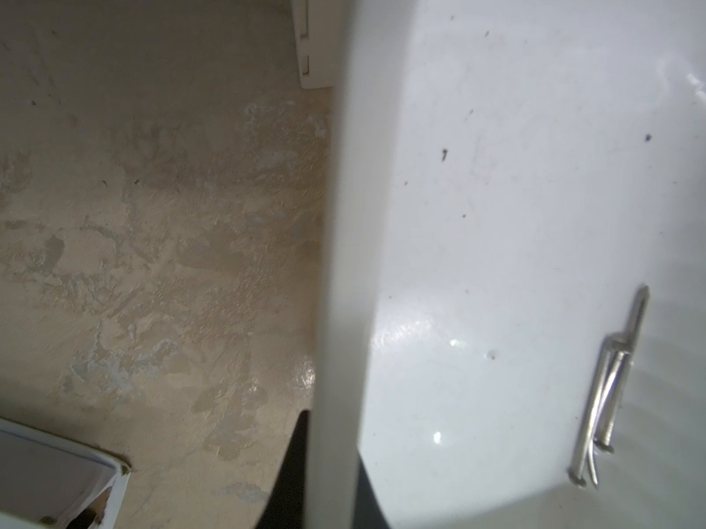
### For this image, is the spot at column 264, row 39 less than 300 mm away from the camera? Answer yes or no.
Yes

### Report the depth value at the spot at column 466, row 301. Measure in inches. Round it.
4 in

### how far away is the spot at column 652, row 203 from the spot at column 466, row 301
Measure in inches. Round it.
3 in

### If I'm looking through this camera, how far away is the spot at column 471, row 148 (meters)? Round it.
0.10 m

